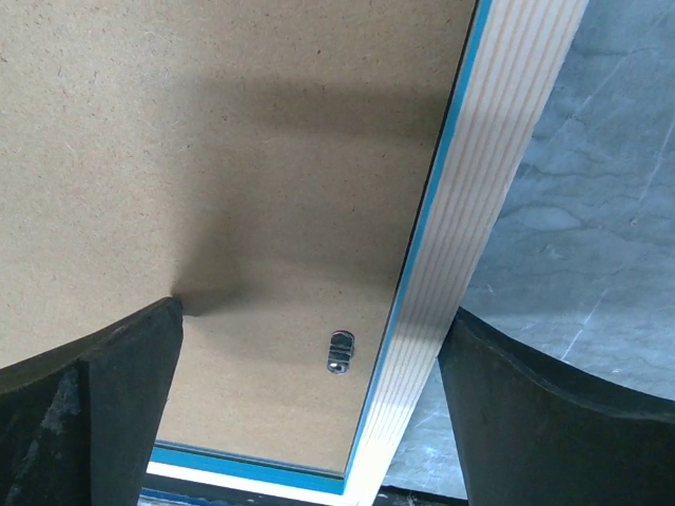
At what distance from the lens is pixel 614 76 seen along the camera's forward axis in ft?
0.323

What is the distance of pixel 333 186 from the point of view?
4.67 inches

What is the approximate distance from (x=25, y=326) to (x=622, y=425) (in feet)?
0.630

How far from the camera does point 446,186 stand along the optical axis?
0.106m

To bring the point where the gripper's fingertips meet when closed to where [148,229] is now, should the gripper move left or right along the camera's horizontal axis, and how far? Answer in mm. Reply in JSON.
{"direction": "left", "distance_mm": 46}

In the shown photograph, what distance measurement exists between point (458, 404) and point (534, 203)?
5.7cm

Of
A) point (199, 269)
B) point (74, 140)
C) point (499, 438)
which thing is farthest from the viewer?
point (199, 269)

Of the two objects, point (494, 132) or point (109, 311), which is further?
point (109, 311)

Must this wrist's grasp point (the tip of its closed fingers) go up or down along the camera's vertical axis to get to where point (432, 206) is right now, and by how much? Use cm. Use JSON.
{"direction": "up", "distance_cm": 2.9}

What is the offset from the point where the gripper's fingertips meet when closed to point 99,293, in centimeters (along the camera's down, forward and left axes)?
(-0.4, 0.5, 7.2)

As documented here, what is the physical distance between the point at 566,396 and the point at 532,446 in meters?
0.013

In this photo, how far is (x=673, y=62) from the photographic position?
95 millimetres

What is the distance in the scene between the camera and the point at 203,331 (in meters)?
0.162

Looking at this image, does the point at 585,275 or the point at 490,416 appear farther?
the point at 585,275

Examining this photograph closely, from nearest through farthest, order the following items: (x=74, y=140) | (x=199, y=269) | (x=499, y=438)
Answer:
1. (x=499, y=438)
2. (x=74, y=140)
3. (x=199, y=269)

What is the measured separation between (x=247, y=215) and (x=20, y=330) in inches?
4.52

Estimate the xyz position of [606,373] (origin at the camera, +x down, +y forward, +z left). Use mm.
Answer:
(43, 165, -96)

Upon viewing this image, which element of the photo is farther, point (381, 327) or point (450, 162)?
point (381, 327)

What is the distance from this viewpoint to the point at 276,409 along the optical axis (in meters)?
0.191

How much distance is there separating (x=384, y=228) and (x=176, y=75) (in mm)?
64

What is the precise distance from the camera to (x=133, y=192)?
0.126m

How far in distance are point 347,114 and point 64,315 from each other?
0.130m

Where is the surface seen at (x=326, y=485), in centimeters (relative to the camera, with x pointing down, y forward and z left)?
(11.4, 22.5, 0.6)

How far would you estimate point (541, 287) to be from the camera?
0.141 m

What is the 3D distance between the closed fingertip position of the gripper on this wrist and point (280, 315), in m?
0.010

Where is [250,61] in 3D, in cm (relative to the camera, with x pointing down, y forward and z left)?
(-4.2, 10.0, 1.9)

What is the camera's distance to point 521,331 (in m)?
0.156
